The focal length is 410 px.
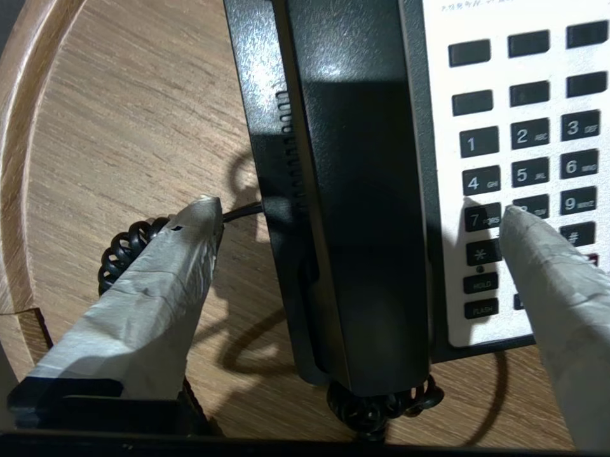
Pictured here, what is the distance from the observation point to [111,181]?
20.7 centimetres

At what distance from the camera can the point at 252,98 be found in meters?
0.16

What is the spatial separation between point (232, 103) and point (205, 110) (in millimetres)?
13

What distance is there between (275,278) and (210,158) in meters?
0.07

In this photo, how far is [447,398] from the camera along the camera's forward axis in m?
0.23

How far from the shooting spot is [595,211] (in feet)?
0.52

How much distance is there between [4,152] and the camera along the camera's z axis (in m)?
0.20

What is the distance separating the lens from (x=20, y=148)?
201mm

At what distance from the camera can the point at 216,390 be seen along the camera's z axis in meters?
0.23

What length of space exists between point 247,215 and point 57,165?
0.09 metres

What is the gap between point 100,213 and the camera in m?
0.21

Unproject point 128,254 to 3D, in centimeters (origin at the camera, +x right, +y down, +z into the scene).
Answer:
(-8.2, 1.2, 19.9)

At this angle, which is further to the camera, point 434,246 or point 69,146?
point 69,146

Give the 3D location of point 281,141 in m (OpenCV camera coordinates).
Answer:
(-0.008, -0.034, 0.163)

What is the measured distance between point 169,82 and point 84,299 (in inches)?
4.51

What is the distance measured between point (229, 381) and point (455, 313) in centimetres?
12.7

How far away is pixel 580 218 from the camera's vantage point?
6.26 inches

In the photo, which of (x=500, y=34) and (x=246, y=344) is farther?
(x=246, y=344)

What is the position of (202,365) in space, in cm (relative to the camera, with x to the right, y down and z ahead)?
(-5.4, 7.4, 22.5)

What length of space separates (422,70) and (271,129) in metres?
0.06
